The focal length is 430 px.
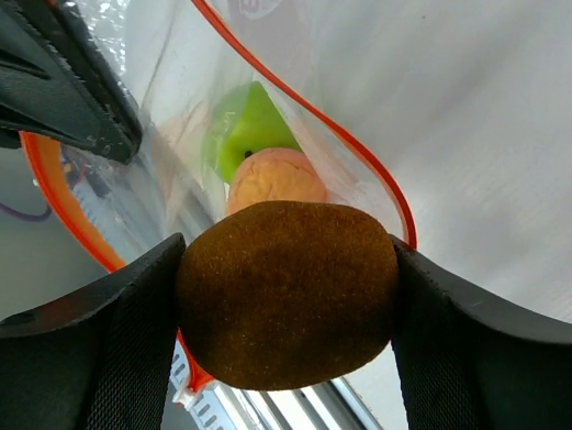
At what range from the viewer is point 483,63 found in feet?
0.92

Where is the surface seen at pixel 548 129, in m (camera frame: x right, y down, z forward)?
(0.163, -0.053, 0.263)

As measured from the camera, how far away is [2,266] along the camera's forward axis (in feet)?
1.91

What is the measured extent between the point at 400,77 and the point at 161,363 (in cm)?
26.6

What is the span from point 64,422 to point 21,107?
11.3 cm

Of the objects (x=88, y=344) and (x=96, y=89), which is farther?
(x=96, y=89)

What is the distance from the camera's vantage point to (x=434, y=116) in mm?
297

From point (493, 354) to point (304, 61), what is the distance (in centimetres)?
31.2

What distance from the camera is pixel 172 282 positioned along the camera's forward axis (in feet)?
0.41

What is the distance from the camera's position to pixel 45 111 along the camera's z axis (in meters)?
0.14

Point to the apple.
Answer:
[248, 130]

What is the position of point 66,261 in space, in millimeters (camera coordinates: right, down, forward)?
(-263, 55, 512)

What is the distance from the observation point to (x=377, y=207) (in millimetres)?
312

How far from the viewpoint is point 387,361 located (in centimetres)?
31.7

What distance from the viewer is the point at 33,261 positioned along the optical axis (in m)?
0.55

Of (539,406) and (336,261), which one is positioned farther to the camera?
(336,261)

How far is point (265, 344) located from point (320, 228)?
3.4 centimetres

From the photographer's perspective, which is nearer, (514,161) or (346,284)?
(346,284)
